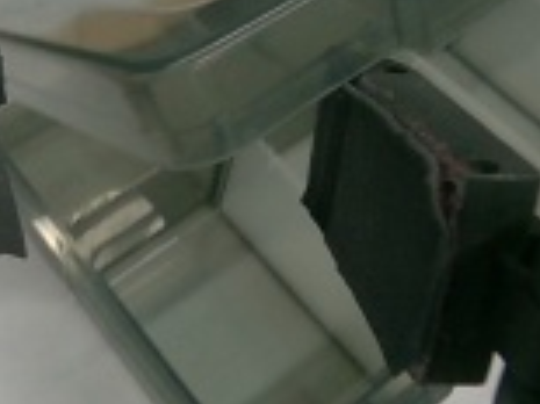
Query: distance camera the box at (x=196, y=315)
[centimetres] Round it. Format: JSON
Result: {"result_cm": 20}
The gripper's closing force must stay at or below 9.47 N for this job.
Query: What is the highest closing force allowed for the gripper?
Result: 9.47 N
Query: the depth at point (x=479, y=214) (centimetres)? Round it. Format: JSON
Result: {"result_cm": 8}
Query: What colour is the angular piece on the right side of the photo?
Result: It is very dark, close to black.
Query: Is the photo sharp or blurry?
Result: The photo is blurry, with soft edges and little fine detail.
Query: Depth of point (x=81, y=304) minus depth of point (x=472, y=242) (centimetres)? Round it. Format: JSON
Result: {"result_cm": 11}
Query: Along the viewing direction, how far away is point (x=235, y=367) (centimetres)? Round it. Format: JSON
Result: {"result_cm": 19}
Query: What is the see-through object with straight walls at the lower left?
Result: A clear container
